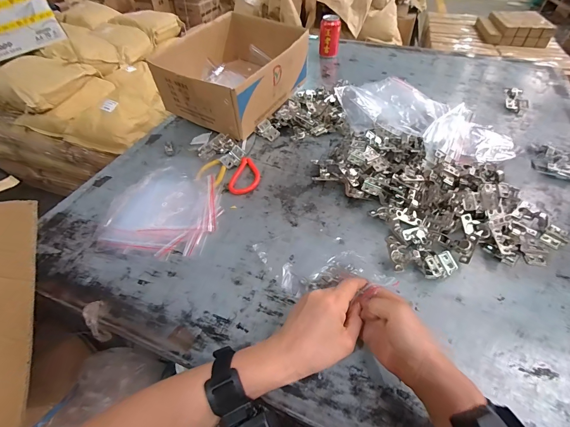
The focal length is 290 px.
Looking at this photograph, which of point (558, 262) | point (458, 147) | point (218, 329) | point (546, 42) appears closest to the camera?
point (218, 329)

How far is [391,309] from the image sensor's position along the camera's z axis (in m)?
0.314

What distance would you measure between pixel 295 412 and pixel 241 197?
375 mm

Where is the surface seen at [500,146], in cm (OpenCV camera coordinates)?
(44.4, -13.9, 60.4)

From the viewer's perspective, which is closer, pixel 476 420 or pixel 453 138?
pixel 476 420

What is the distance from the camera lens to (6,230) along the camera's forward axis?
418mm

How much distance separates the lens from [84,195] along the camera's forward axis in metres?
0.589

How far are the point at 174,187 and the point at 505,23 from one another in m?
2.706

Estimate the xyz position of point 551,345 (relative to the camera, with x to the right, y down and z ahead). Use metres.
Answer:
(0.339, 0.169, 0.373)

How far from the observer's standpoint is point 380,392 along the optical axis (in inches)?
13.64

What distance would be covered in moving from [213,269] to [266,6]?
253.9 cm

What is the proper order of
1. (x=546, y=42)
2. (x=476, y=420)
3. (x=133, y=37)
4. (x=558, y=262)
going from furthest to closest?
(x=546, y=42) > (x=133, y=37) > (x=558, y=262) > (x=476, y=420)

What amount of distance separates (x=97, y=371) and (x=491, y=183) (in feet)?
2.740

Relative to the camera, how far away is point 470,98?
0.815m

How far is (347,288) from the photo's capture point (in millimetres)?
340

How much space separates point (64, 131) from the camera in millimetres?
1252

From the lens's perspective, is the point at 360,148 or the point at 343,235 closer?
the point at 343,235

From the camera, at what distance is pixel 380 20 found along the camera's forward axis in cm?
199.0

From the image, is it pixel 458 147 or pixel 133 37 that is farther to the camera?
pixel 133 37

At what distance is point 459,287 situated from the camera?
43.2 cm

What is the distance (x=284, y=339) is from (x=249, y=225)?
0.245 m

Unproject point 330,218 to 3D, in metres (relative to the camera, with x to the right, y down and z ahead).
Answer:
(0.083, 0.010, 0.535)

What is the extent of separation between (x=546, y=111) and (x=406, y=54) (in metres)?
0.473
